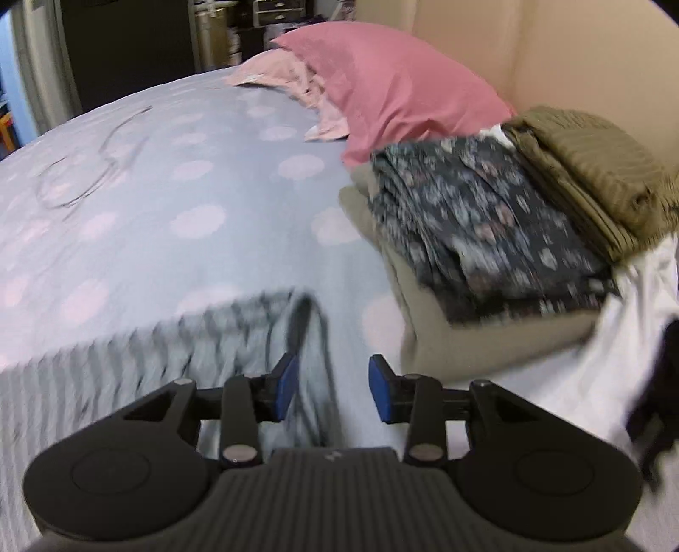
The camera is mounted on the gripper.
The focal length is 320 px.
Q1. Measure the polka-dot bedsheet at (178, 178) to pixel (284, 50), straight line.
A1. around 57.0 cm

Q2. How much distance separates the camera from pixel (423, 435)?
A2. around 6.3 cm

